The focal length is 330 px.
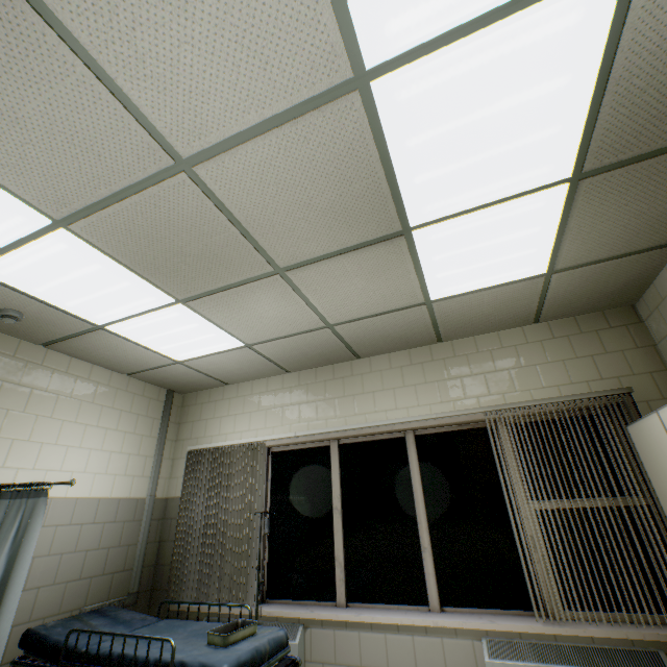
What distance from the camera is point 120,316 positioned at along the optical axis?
3086 mm

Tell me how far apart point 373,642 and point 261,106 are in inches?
165

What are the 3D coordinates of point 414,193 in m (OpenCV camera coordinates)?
(0.49, -0.85, 2.01)

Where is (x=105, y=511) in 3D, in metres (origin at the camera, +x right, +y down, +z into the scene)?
(-2.58, 2.01, 3.78)

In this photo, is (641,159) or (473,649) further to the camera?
(473,649)

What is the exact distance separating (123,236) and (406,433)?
327 cm

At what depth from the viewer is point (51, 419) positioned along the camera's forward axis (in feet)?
11.4

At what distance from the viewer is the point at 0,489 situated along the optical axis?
102 inches

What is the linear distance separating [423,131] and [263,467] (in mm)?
3818

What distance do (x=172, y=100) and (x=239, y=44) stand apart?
1.32 ft

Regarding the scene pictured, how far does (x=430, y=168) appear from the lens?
1867mm

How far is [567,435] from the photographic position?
2.99 m

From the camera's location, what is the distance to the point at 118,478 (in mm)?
3988

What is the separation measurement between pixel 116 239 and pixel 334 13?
1.84 metres

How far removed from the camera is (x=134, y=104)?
4.99ft

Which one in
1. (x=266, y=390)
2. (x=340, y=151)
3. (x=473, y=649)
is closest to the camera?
(x=340, y=151)

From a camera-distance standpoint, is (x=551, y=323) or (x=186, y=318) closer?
(x=186, y=318)

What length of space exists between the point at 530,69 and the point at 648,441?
2.65 meters

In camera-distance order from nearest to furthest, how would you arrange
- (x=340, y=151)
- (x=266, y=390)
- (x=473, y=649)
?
(x=340, y=151), (x=473, y=649), (x=266, y=390)

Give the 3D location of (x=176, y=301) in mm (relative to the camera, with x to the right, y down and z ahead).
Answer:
(-1382, -280, 2939)

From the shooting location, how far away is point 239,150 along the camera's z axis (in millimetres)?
1724

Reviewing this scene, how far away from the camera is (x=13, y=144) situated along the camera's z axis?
5.39 feet

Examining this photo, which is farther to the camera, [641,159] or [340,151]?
[641,159]
